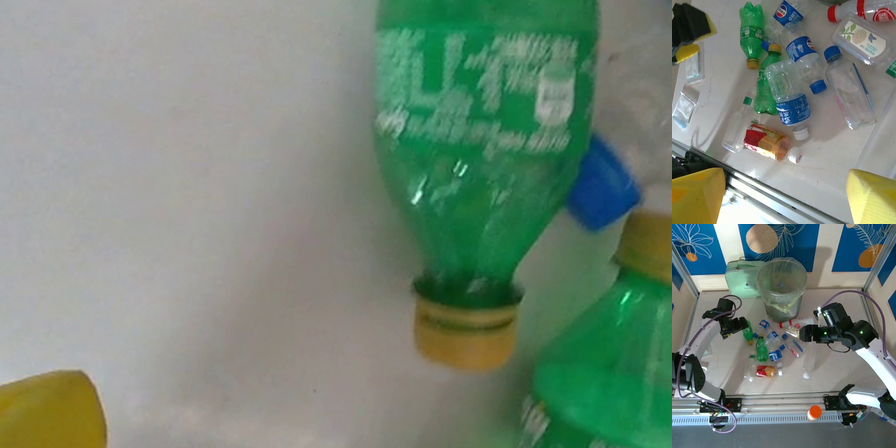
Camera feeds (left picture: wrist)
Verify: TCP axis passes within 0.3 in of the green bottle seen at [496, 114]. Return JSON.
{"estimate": false}
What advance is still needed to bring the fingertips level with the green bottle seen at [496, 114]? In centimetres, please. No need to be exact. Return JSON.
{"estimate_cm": 9}
